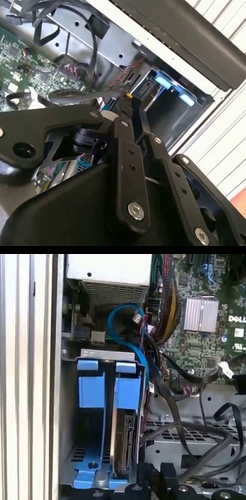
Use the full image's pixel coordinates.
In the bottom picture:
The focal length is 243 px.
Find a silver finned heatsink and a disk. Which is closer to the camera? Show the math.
Silver finned heatsink: pixel (200, 314), depth ≈ 32.1 cm
Disk: pixel (123, 443), depth ≈ 21.7 cm
Depths: 21.7 < 32.1
Answer: disk
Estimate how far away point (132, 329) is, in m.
0.270
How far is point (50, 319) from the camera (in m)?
0.345
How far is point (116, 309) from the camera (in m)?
0.246
